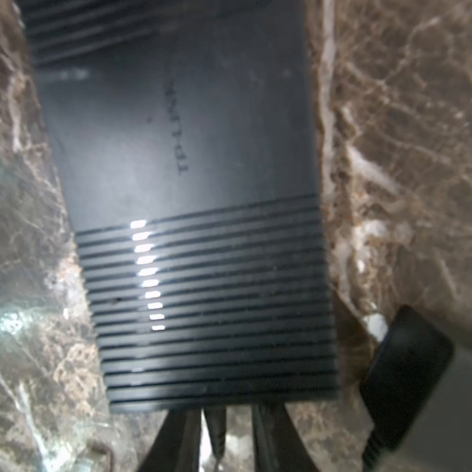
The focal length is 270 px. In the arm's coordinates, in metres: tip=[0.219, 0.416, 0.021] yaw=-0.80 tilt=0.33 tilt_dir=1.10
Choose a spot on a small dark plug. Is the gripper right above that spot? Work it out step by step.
Small dark plug: at (216, 429)
Going straight down, the gripper lands at: (224, 384)
Error right in the picture ≈ -0.001 m
Error up in the picture ≈ -0.006 m
Picture right, in the arm's axes = (cos(yaw), sin(yaw)) = (cos(-0.80), sin(-0.80)) = (0.697, -0.717)
Picture up, in the arm's axes = (-sin(yaw), cos(yaw)) = (0.717, 0.697)
Move = error right · picture right + error up · picture up = -0.001 · (0.697, -0.717) + (-0.006) · (0.717, 0.697) = (-0.005, -0.003) m
Goal = tip + move = (0.219, 0.416) + (-0.005, -0.003) = (0.214, 0.413) m
Distance to move = √((-0.005)² + (-0.003)²) = 0.006 m
Lined up (within 0.02 m)? 0.006 < 0.02, so yes
